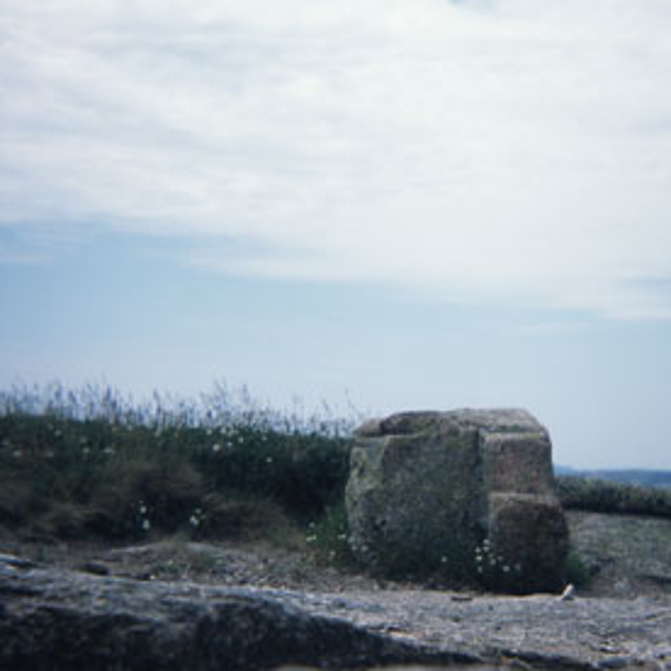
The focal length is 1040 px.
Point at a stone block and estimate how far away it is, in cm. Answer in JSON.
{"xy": [458, 499], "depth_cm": 380.0}
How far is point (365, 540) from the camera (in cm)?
385.6
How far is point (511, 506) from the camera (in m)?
3.67
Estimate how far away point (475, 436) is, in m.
3.90
